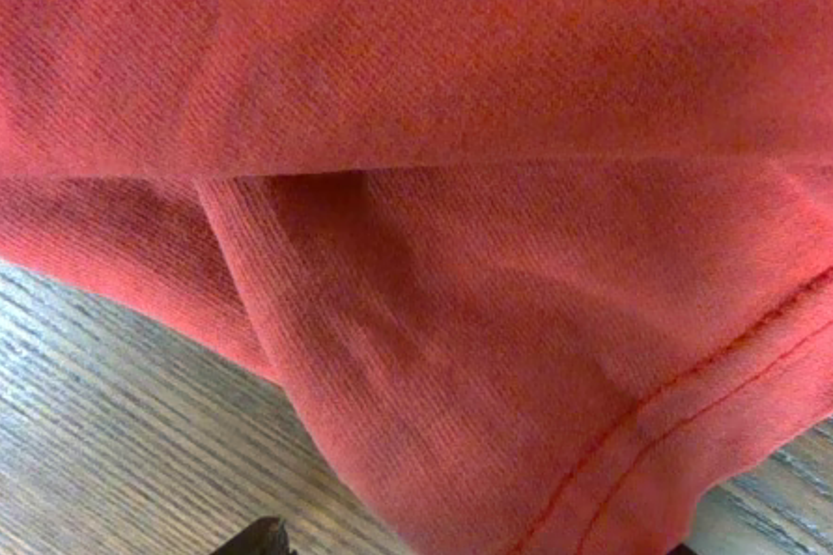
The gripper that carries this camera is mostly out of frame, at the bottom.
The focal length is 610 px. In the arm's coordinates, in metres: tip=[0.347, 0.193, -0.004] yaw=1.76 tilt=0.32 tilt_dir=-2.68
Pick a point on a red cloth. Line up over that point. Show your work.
Red cloth: pixel (576, 227)
Going straight down, the gripper lands at: (451, 552)
Error right in the picture: about 0.018 m
Error up in the picture: about 0.051 m
Picture right, in the arm's axes = (cos(yaw), sin(yaw)) = (cos(1.76), sin(1.76)) = (-0.188, 0.982)
Picture up, in the arm's axes = (-sin(yaw), cos(yaw)) = (-0.982, -0.188)
Move = error right * picture right + error up * picture up = 0.018 * (-0.188, 0.982) + 0.051 * (-0.982, -0.188) = (-0.053, 0.008) m
Target = tip + move = (0.347, 0.193) + (-0.053, 0.008) = (0.294, 0.201) m
Distance to move = sqrt((-0.053)^2 + 0.008^2) = 0.054 m
Already lined up (within 0.02 m)? 0.054 >= 0.02, so no
